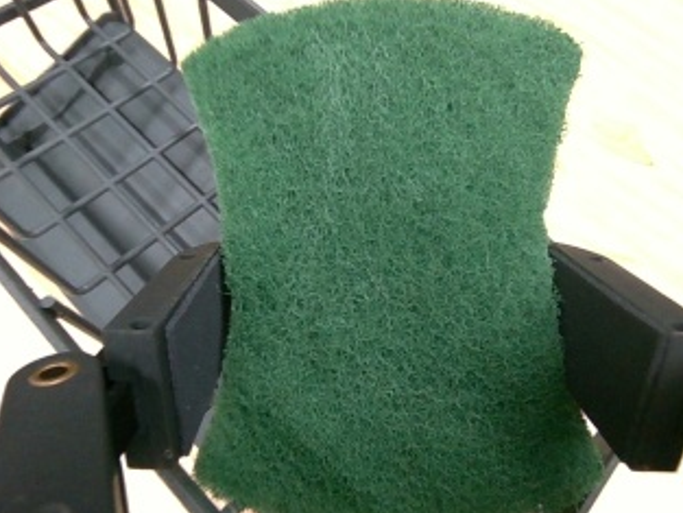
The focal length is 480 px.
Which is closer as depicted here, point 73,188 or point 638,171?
point 73,188

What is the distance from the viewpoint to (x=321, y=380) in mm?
84

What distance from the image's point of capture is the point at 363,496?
0.083m

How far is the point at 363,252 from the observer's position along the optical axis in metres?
0.083

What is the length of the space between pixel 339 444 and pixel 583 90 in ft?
0.889

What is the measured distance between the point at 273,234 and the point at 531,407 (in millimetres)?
55

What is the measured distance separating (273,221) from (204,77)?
1.15 inches

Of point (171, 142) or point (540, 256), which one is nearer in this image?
point (540, 256)

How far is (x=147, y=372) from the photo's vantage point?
0.067m

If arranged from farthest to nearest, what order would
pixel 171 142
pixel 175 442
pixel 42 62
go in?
pixel 42 62 → pixel 171 142 → pixel 175 442

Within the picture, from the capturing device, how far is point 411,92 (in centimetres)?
8.0

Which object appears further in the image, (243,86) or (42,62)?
(42,62)

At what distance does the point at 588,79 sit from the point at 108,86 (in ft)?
0.878

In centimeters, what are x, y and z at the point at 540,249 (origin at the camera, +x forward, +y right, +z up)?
(8.6, 3.6, 0.1)

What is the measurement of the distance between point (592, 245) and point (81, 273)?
235 mm

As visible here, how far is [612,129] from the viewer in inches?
10.43

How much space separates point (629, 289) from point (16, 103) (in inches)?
10.27

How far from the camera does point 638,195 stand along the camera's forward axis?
0.248m

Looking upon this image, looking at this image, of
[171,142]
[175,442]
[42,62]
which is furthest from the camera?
[42,62]

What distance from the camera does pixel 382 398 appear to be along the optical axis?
83mm

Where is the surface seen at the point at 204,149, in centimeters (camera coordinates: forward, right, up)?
(22.9, -6.6, 5.2)

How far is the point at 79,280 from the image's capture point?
0.650 ft

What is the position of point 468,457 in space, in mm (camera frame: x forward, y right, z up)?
(83, 22, -35)
